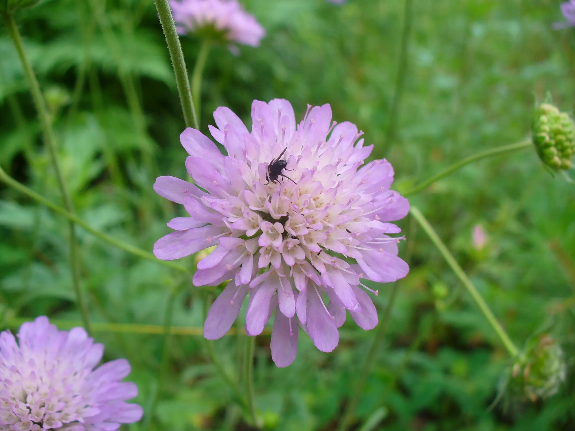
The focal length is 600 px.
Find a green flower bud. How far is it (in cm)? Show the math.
Pixel: (539, 369)
Endpoints: (525, 396), (554, 339)
Size in the image = sqrt((554 - 525)**2 + (396 - 339)**2) = 64 px
Physical size ~ 1.1 cm
Depth = focal length * physical size / size in the image = 600 * 1.1 / 64 = 10.3 cm
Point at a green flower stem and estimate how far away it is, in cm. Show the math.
Pixel: (464, 281)
Endpoints: (411, 205), (516, 356)
Size in the image = sqrt((516 - 411)**2 + (356 - 205)**2) = 184 px
Physical size ~ 3.3 cm
Depth = focal length * physical size / size in the image = 600 * 3.3 / 184 = 10.8 cm
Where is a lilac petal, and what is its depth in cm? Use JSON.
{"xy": [184, 242], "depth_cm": 8.2}
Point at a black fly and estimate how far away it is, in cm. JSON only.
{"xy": [277, 169], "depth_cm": 8.1}
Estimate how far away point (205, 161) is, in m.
0.081
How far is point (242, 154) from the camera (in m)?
0.083
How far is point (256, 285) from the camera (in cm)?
8.1
